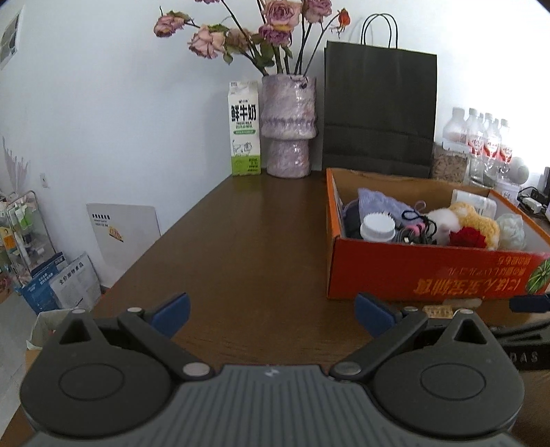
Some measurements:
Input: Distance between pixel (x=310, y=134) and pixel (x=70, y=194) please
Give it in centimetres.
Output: 113.3
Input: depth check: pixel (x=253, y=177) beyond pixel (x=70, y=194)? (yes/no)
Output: No.
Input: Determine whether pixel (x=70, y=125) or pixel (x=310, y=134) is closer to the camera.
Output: pixel (x=310, y=134)
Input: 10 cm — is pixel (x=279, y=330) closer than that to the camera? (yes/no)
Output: No.
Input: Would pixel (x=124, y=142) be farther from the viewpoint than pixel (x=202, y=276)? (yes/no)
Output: Yes.
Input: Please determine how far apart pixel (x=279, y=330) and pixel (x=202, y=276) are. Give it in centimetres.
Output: 11.7
